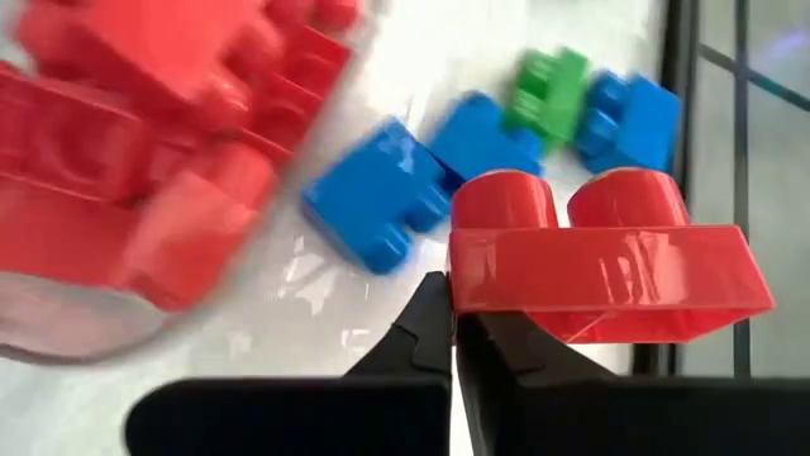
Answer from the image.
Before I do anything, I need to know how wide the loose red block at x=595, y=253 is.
Probably around 45 millimeters.

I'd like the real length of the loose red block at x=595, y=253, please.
close to 66 millimeters

